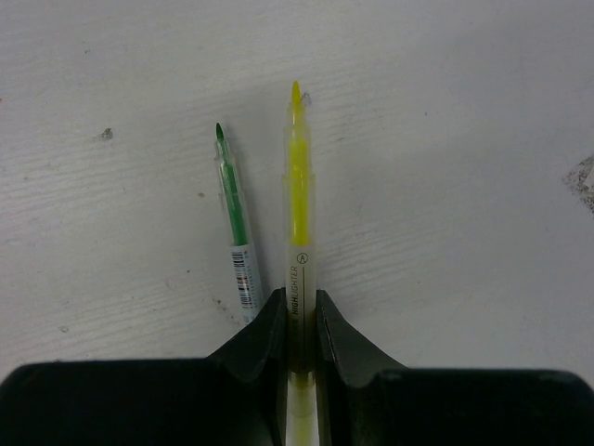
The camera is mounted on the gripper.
Question: Can you tell how far the surface at 251,236 is from the camera?
Answer: 14.8 centimeters

Question: The surface at 188,67 or the surface at 148,334: which one is nearer the camera?
Answer: the surface at 188,67

Question: Find the real distance, not the image one, between the surface at 442,251 and the surface at 295,48.
Answer: 10.2 centimeters

Question: Which would the camera see as farther away: the surface at 518,206 or the surface at 295,48?
Answer: the surface at 518,206

Question: How far away does the surface at 374,90 sit from the point where this was shot?
Answer: 14.0 centimeters

Question: In this picture, how far from the camera is the surface at 442,251?
Answer: 15.8 centimeters

